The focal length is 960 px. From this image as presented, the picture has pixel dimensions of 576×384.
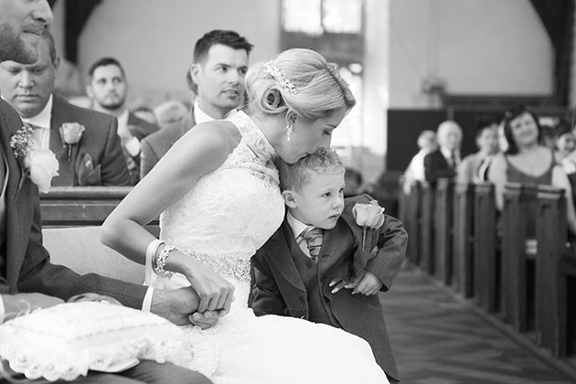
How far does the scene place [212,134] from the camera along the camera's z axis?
2670 mm

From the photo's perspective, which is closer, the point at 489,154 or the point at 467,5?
the point at 489,154

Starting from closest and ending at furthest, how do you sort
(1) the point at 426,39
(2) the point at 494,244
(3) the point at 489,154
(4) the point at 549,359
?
(4) the point at 549,359, (2) the point at 494,244, (3) the point at 489,154, (1) the point at 426,39

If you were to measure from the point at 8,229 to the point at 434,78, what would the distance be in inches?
661

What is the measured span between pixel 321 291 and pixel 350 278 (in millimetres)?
113

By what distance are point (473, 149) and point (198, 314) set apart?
1545cm

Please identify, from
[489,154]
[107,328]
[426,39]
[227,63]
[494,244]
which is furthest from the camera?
[426,39]

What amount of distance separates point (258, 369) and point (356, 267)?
743 millimetres

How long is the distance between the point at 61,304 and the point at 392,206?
43.6 feet

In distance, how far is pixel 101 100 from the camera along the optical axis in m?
6.49

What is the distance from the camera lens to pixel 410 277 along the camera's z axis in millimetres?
10766

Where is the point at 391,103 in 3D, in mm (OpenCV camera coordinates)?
(1979, -1683, 18375)

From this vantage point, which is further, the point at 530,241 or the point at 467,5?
the point at 467,5

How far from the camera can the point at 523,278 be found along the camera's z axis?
22.0ft

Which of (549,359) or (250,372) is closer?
(250,372)

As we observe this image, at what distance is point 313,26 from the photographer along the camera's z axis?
19.0 m

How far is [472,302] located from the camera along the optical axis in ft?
27.1

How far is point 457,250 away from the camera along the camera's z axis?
8969mm

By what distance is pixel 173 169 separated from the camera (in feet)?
8.43

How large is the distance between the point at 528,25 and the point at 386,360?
1675 cm

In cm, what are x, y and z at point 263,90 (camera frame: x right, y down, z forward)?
(-7, -30, 281)

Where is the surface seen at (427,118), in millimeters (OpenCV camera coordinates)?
(2535, -1338, 17516)

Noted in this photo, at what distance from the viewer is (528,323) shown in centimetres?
671
